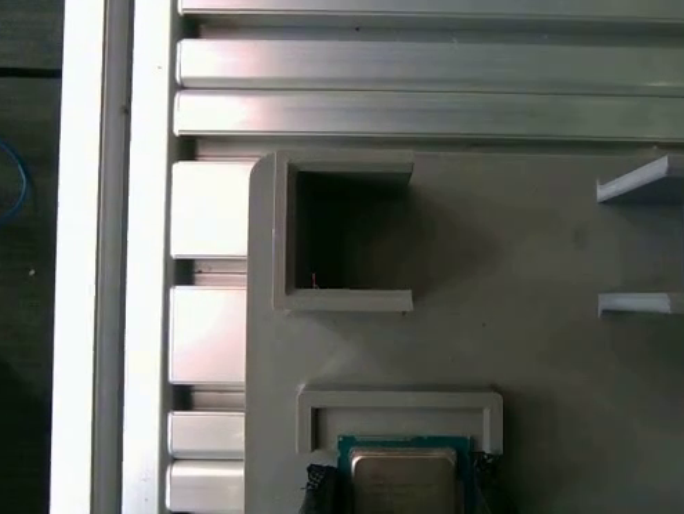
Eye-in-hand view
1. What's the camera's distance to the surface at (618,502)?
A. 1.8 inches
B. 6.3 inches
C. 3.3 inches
B
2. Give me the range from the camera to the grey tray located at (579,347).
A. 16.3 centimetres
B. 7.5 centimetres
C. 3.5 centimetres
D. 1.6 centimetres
A
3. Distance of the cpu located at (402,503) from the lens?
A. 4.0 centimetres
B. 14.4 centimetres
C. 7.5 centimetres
B
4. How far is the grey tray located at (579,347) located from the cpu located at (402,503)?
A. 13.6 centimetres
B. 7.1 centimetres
B
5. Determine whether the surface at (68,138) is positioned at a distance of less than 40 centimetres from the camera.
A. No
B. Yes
B
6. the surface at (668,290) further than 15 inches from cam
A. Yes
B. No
B
